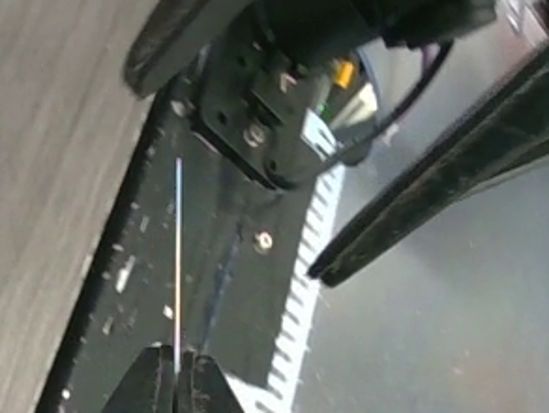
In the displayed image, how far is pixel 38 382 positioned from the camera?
0.987 feet

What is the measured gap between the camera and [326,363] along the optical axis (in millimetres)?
440

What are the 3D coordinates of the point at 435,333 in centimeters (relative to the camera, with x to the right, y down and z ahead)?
(10.3, 8.3, 53.4)

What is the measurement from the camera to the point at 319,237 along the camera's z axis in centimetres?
45.9

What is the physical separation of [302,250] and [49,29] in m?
0.178

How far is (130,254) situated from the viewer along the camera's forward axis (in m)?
0.351

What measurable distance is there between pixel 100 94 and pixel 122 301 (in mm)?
93

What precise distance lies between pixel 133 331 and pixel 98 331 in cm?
1.9

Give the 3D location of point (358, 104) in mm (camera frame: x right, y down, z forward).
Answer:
(51, -63, 524)

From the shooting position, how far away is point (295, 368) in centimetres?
41.8

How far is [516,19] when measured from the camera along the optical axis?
0.764m

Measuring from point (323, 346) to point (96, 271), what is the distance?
153mm

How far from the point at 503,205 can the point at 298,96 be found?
265mm

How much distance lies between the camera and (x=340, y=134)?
500 millimetres

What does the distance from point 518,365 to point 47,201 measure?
416 millimetres

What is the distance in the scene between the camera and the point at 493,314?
0.602 m

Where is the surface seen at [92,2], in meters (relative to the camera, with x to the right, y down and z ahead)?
(-0.084, -0.093, 0.370)

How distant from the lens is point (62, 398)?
1.010 feet
